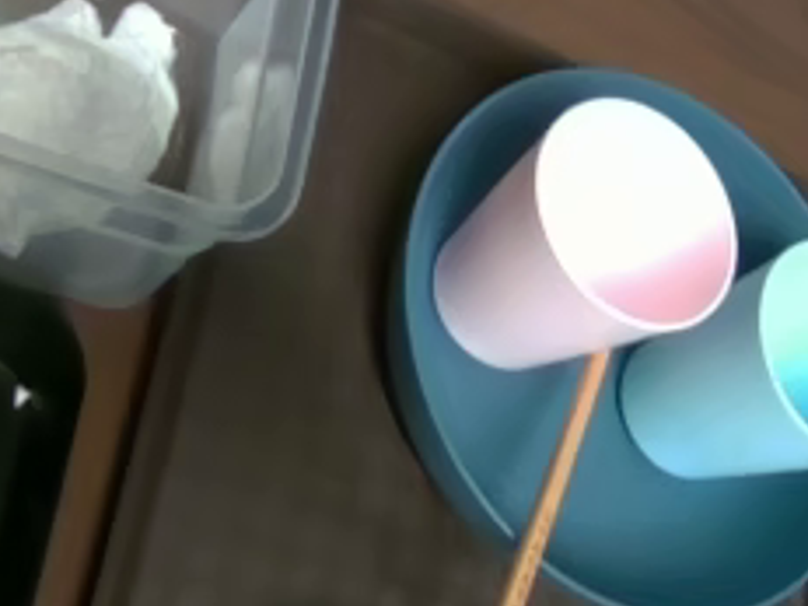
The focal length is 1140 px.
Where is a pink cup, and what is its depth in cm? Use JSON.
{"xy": [585, 260], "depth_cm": 35.5}
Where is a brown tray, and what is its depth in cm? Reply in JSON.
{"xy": [299, 579], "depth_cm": 37.8}
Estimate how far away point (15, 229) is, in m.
0.326
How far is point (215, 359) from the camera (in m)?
0.385
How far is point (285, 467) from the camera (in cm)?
38.5
